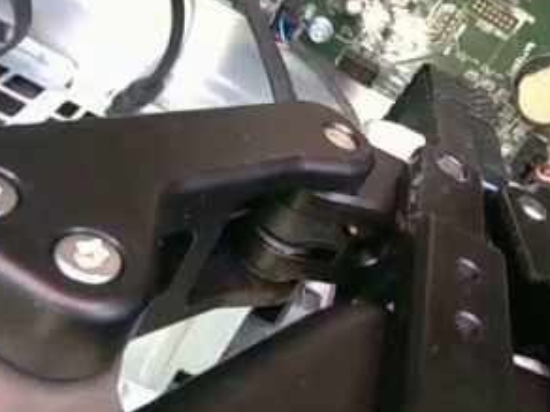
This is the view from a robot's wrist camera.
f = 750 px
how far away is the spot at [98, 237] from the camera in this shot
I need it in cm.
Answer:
7.8 cm.
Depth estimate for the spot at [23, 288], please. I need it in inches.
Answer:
2.8 in.
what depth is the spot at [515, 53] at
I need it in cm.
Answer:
22.5 cm.
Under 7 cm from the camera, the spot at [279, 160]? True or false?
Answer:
False.
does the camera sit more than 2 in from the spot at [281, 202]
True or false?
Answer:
True.
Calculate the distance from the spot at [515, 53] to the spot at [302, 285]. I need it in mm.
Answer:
141 mm.
